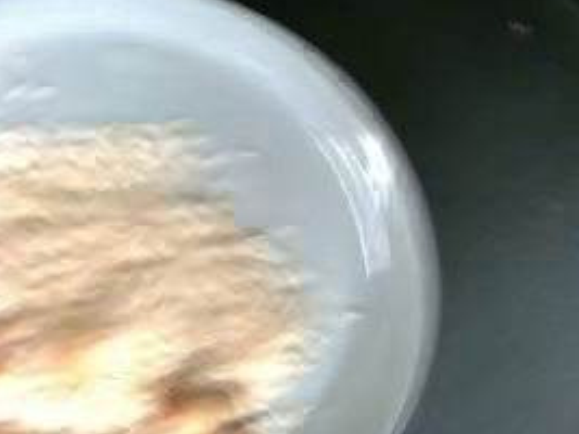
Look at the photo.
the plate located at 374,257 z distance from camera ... 221 mm
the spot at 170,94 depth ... 208 mm
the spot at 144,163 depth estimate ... 208 mm
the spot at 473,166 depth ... 229 mm
